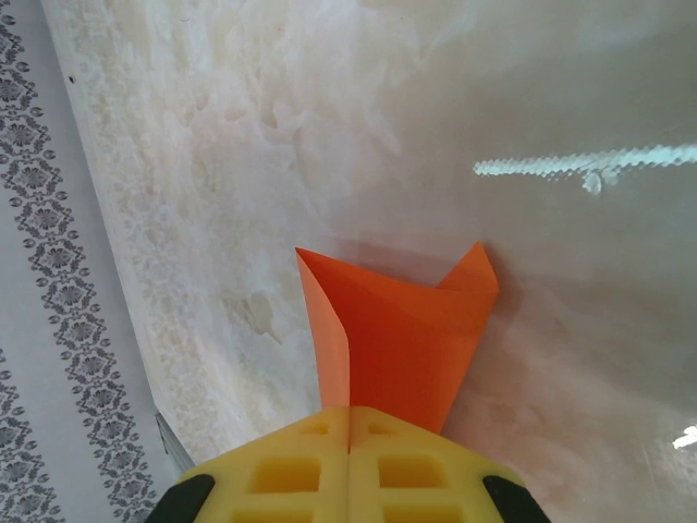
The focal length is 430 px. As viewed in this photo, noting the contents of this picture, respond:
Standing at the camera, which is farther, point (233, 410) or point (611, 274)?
point (233, 410)

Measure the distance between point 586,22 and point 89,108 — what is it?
1.818 feet

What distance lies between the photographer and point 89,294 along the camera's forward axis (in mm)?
659

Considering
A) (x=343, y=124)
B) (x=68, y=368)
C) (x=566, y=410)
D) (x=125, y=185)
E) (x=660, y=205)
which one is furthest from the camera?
(x=68, y=368)

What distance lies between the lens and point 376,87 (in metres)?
0.12

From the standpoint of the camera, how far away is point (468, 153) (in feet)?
0.35

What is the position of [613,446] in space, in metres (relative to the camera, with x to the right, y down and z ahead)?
(0.060, 0.040, 0.095)

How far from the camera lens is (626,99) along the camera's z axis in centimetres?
7.7

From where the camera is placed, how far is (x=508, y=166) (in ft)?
0.32

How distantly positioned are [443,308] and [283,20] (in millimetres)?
118

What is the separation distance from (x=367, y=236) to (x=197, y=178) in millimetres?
160

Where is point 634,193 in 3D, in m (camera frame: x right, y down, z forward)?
(0.053, -0.014, 0.079)

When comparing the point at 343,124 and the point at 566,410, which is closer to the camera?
the point at 566,410

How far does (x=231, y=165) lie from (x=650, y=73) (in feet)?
0.61

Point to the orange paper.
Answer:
(398, 327)

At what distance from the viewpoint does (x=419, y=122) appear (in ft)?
0.38

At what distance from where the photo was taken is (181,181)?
0.953 ft

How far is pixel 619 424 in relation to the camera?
9.3 cm
